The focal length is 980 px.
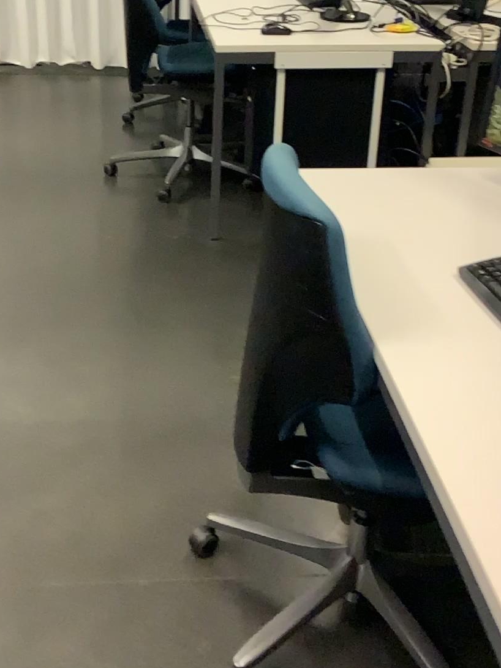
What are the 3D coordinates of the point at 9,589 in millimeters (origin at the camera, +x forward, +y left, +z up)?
(2023, 495, -523)

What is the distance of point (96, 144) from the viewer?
14.9ft

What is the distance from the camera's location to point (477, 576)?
1.10m

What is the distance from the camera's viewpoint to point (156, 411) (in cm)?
263

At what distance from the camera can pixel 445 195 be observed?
2061 mm

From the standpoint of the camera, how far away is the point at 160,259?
347 centimetres

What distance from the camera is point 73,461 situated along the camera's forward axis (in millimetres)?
2416

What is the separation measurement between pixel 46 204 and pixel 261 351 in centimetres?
243

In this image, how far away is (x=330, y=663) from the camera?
1.90 meters

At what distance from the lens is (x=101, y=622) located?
6.46 feet

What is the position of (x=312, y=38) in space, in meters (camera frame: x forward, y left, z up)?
(3.42, -0.22, 1.05)

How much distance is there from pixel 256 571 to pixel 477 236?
835 millimetres

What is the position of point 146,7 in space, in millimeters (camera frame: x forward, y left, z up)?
(3814, 413, 1311)

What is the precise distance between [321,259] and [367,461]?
405mm

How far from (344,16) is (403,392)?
2.79 m

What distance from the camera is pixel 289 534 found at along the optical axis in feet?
7.05

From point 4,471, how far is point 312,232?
3.99 ft
